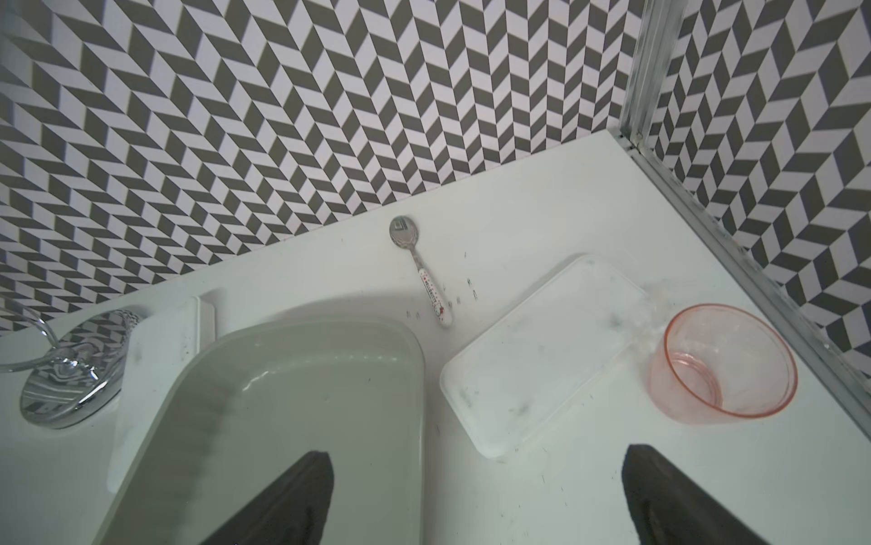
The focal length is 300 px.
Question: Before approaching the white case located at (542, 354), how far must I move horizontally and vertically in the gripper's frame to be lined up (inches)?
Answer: 3.2 in to the right, 3.9 in down

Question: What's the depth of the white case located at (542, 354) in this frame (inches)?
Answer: 11.4 in

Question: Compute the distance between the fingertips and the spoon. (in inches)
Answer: 11.7 in

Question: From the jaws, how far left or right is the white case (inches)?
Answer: 3.2 in to the right

